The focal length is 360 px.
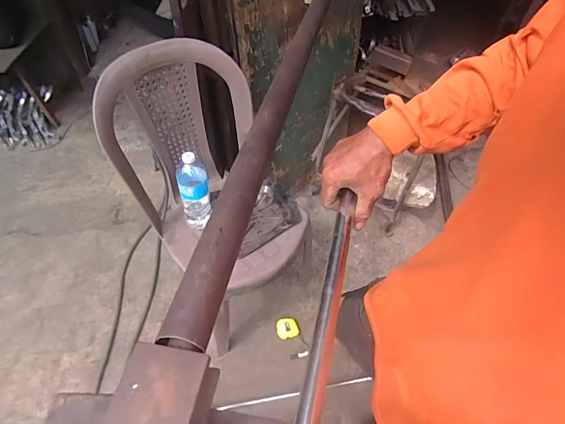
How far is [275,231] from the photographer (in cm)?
104.7

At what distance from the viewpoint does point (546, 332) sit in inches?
8.07

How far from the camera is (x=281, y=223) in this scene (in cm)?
106.0

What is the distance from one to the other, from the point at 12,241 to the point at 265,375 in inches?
46.59

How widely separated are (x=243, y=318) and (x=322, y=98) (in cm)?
94.1

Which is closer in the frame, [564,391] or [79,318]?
[564,391]

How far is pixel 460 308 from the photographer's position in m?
0.30

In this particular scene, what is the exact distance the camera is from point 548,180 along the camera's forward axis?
0.679 feet

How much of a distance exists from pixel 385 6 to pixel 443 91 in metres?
1.69

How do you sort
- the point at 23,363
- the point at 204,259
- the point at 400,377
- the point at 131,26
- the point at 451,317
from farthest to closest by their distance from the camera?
the point at 131,26, the point at 23,363, the point at 400,377, the point at 204,259, the point at 451,317

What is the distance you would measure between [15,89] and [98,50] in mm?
624

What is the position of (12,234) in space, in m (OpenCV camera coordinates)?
(-1.148, 0.095, 1.548)

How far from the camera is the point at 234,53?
1.14m

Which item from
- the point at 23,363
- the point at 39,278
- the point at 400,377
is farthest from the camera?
the point at 39,278

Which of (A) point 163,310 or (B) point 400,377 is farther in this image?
(A) point 163,310

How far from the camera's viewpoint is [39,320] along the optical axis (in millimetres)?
1299

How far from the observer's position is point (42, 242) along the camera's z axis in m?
1.52

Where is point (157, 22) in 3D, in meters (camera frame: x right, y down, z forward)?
(-0.812, -1.228, 2.362)

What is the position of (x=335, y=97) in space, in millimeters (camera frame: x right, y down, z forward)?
(198, -428, 1361)

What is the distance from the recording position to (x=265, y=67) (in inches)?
47.48

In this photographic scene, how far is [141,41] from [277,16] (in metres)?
1.66

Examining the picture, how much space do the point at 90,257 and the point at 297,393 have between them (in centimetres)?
96.6

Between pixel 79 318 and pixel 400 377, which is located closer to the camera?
pixel 400 377
